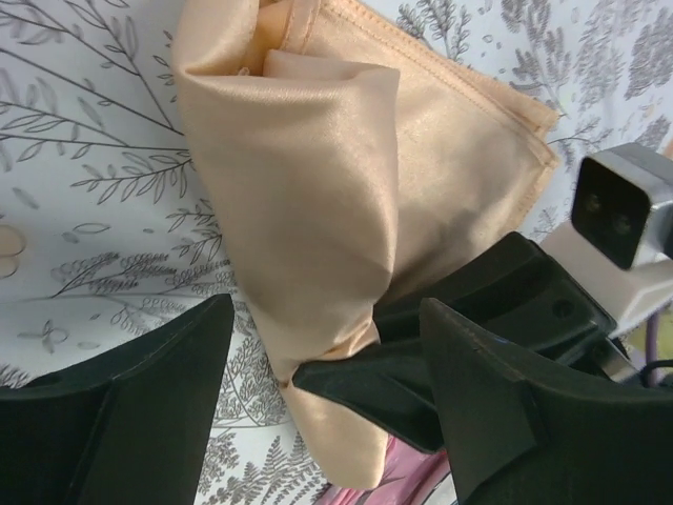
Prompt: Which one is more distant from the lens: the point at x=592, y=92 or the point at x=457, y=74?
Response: the point at x=592, y=92

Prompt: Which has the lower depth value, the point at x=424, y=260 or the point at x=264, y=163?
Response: the point at x=264, y=163

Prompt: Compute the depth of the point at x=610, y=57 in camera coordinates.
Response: 23.5 cm

